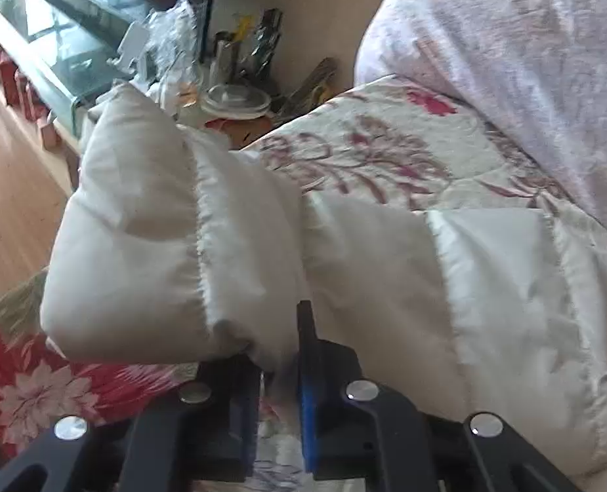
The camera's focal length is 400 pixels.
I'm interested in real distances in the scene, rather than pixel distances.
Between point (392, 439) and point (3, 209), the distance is 135.9 centimeters.
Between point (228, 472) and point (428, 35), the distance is 48.1 centimeters.
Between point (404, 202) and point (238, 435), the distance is 26.7 centimeters.
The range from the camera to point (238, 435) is 7.3 centimeters.
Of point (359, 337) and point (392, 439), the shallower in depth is point (392, 439).
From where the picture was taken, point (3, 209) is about 101.3 centimeters away.
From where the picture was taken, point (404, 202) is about 31.3 centimeters away.
